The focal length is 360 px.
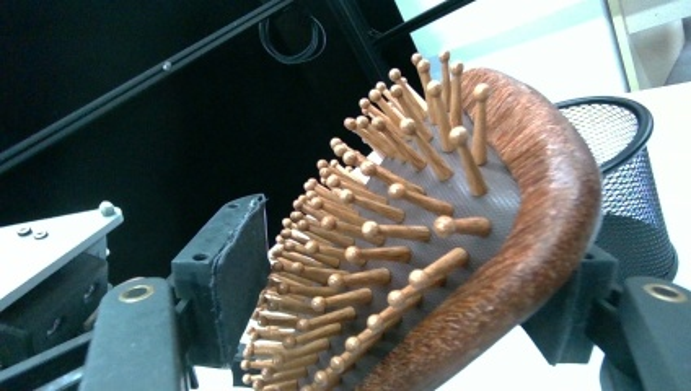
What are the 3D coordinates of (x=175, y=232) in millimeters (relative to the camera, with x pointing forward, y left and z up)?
(1230, 590, -129)

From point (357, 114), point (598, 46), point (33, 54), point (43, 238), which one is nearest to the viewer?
point (43, 238)

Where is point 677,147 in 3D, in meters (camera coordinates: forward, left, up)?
(0.269, -0.254, 0.036)

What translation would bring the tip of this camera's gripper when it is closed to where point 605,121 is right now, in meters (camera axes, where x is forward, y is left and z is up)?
(0.084, -0.137, 0.048)

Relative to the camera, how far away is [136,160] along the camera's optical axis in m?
1.138

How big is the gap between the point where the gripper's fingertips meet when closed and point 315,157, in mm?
1421

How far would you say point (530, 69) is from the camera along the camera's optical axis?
4.463 feet

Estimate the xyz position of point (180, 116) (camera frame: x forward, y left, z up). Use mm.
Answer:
(1204, 561, 269)

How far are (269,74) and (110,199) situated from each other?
2.370ft

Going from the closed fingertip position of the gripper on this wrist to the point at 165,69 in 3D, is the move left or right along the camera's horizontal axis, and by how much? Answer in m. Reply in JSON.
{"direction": "left", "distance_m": 0.580}

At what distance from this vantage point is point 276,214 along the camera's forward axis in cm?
144.6

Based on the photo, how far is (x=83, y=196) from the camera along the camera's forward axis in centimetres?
107.2

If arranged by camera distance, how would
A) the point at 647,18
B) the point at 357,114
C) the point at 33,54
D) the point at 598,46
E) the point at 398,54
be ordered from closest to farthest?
1. the point at 33,54
2. the point at 647,18
3. the point at 598,46
4. the point at 398,54
5. the point at 357,114

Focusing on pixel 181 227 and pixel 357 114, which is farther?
pixel 357 114

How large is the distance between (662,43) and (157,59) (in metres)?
1.803

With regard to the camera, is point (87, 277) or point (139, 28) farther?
point (139, 28)

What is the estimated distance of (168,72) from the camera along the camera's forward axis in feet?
3.722

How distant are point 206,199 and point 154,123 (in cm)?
30.8

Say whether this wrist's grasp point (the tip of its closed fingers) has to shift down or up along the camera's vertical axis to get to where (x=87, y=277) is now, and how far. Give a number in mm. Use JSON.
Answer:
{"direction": "down", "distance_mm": 29}

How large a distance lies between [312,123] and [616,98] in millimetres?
1360

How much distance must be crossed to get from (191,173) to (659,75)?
5.750 feet

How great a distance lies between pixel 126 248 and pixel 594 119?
1296 mm

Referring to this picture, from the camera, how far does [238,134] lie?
1334 mm

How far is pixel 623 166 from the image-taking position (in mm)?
160

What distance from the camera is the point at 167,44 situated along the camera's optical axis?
1.167 m

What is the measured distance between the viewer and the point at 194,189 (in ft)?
4.123

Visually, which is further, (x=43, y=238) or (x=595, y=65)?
(x=595, y=65)
